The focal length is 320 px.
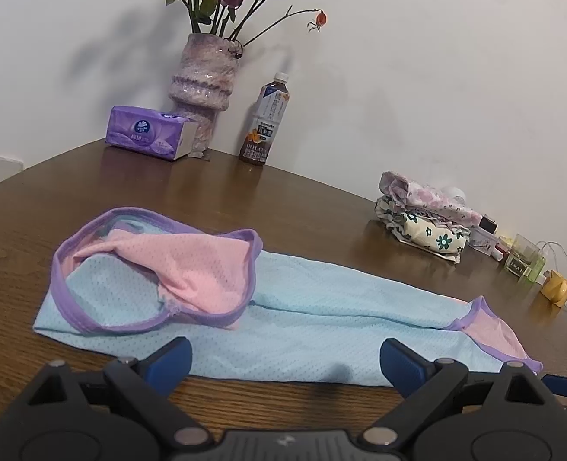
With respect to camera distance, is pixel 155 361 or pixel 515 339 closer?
pixel 155 361

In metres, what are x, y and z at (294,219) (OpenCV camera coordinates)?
(0.015, -0.015, 0.432)

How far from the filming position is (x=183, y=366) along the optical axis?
11.9cm

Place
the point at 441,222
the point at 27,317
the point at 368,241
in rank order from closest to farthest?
the point at 27,317 → the point at 368,241 → the point at 441,222

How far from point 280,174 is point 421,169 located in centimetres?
38.9

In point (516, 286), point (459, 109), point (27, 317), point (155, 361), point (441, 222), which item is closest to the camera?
point (155, 361)

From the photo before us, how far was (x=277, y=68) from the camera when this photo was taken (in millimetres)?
677

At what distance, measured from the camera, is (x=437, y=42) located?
26.01 inches

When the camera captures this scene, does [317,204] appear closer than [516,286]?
Yes

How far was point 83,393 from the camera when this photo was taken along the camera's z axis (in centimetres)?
6.6

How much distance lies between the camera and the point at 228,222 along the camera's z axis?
34.8cm

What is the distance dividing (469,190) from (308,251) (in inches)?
27.86

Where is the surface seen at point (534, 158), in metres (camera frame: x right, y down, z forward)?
(0.800, -0.261, 0.784)

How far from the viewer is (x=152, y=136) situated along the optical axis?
1.548ft

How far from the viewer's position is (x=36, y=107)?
24.73 inches

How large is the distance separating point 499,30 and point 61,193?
1074mm

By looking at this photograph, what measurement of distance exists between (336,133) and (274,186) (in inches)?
10.99

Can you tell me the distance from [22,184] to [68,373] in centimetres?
30.3

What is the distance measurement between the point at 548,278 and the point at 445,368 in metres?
0.945

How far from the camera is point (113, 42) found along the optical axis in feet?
1.985

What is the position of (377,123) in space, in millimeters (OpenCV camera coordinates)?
(229, -268, 738)

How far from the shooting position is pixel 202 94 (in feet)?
1.880

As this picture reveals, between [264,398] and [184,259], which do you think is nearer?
[264,398]
